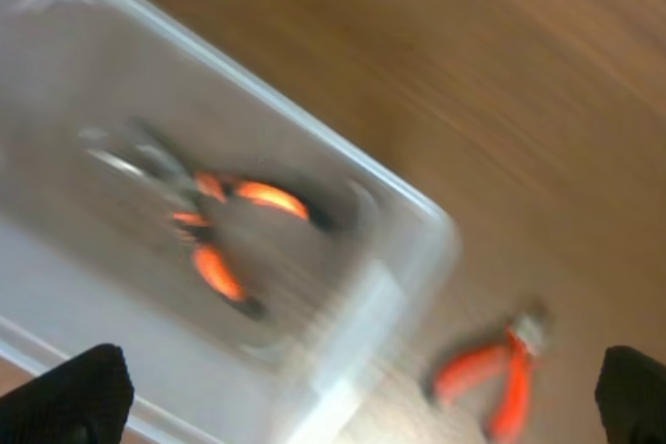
(1) Starting at the container at <38, 260> in the picture, would you move down or up to reach the pliers at <188, 188>?
Solution: Up
(2) To get the pliers at <188, 188> over to the container at <38, 260>, would it have to go right or left in the image?
Solution: Left
(3) Would the fingertips overshoot the pliers at <188, 188> if the gripper advanced 10 cm? True or false?
Solution: False
